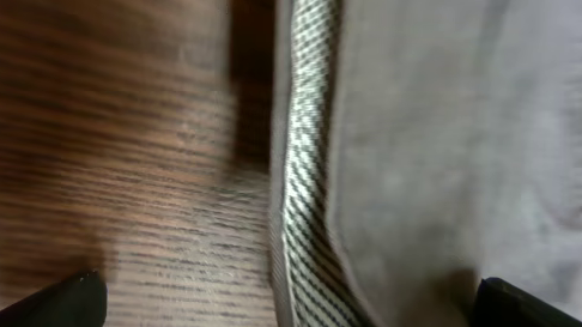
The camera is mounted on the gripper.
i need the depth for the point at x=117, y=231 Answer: approx. 0.100 meters
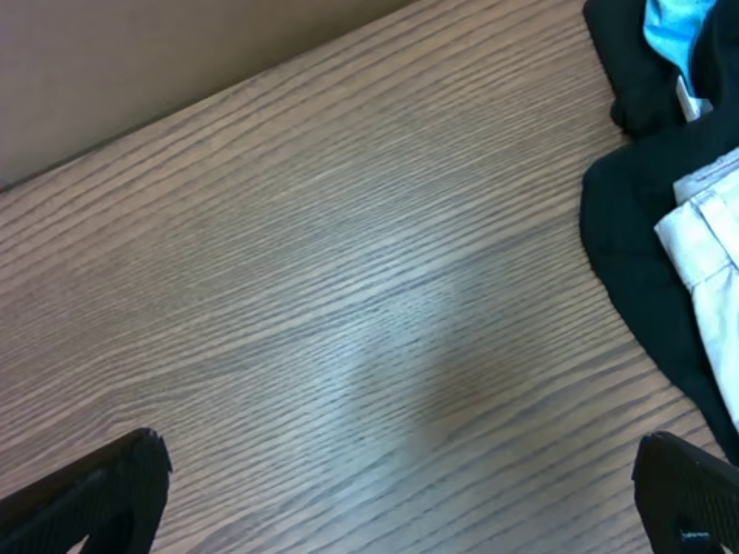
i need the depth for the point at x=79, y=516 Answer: approx. 0.073 meters
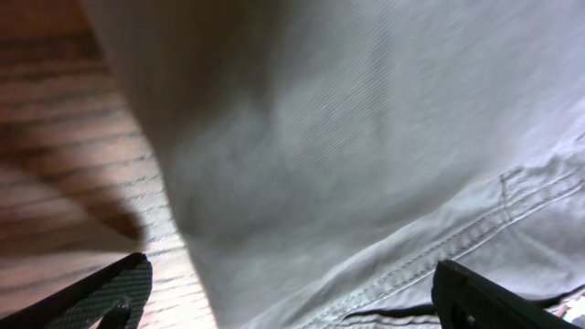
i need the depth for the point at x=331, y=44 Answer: approx. 0.091 meters
